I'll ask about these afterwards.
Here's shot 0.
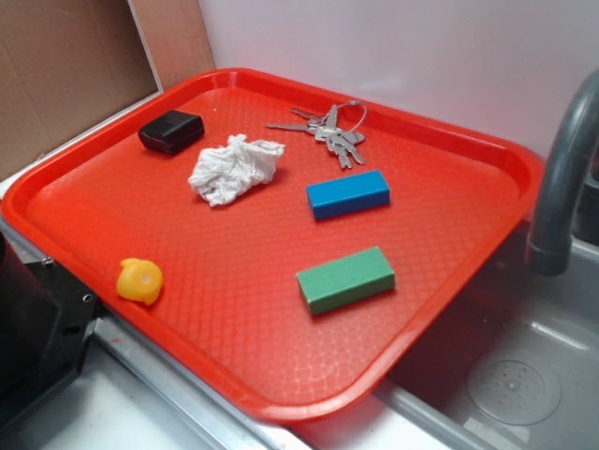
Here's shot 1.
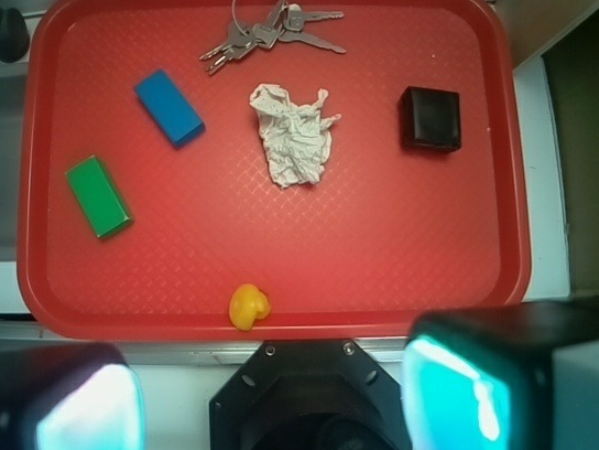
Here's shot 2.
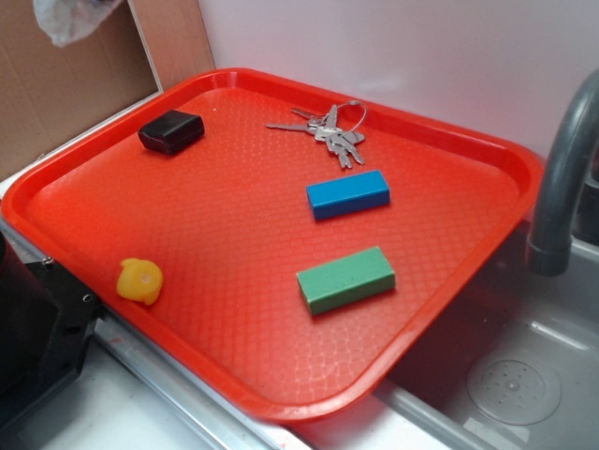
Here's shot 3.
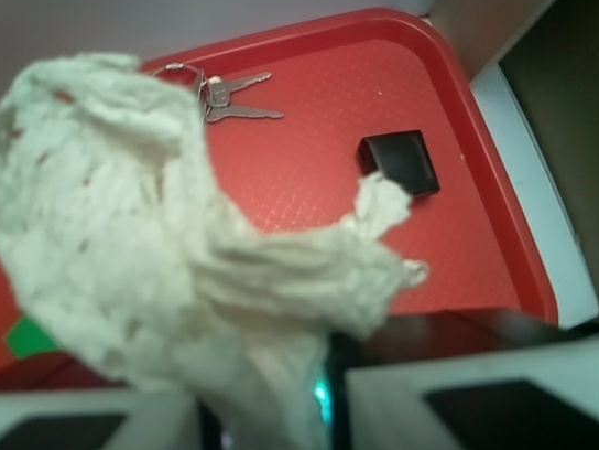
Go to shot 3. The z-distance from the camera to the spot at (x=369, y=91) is 28 centimeters.
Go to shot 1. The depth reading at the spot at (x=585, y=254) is 30 centimeters.
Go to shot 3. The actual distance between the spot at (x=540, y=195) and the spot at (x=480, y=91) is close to 10 centimeters.
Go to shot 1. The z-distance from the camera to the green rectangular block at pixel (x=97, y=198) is 27 centimeters.
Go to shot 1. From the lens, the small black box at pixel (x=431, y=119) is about 28 centimeters away.
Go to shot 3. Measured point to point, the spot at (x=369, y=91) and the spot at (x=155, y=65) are 16 centimeters apart.
